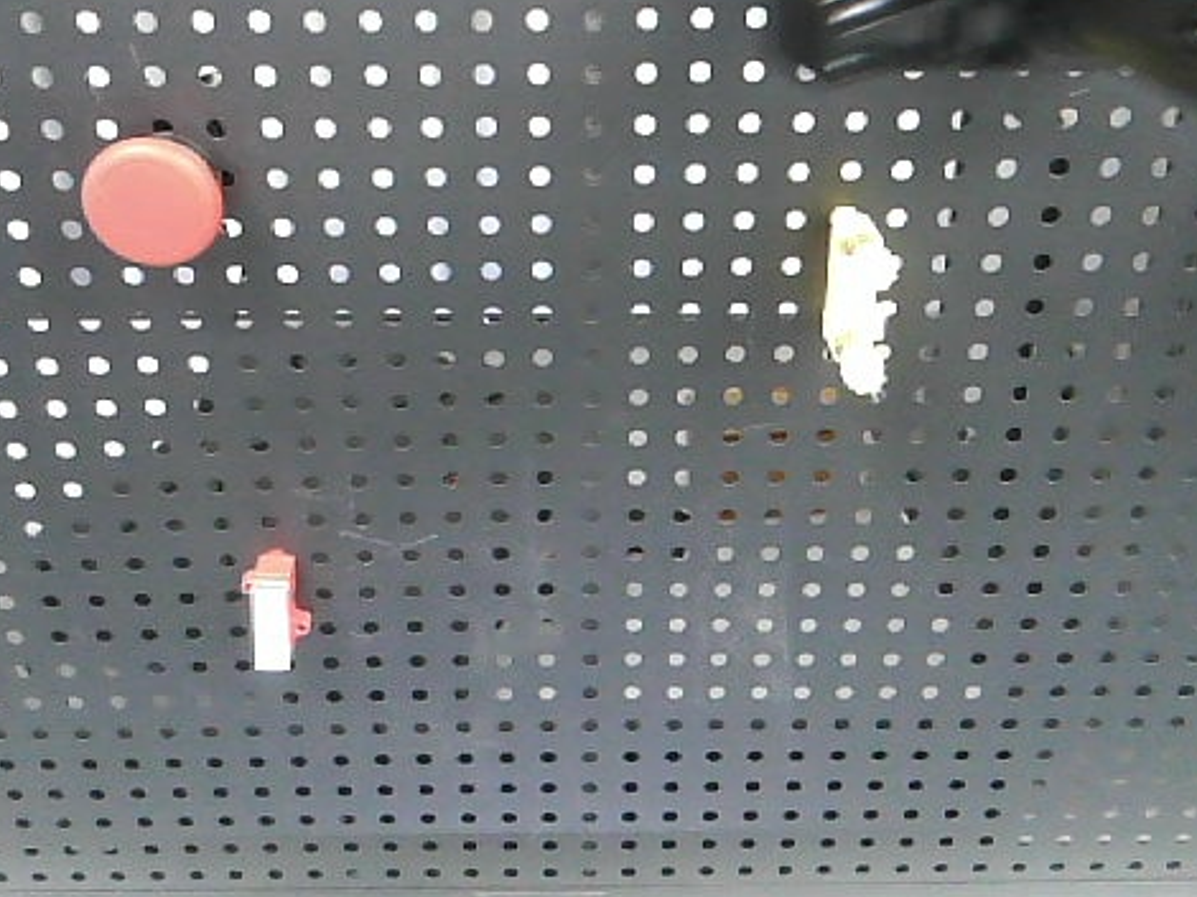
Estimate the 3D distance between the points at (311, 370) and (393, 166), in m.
0.08
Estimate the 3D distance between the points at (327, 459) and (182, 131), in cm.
11.9
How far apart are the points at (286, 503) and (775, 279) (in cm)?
18.2
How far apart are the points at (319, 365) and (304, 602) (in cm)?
9.6
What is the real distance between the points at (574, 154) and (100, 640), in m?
0.25
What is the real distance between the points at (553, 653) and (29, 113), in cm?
25.5
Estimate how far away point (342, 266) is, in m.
0.39
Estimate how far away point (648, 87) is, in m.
0.37
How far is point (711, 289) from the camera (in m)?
0.40
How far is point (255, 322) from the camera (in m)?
0.40
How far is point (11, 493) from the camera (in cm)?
42.7
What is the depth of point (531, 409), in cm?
41.8
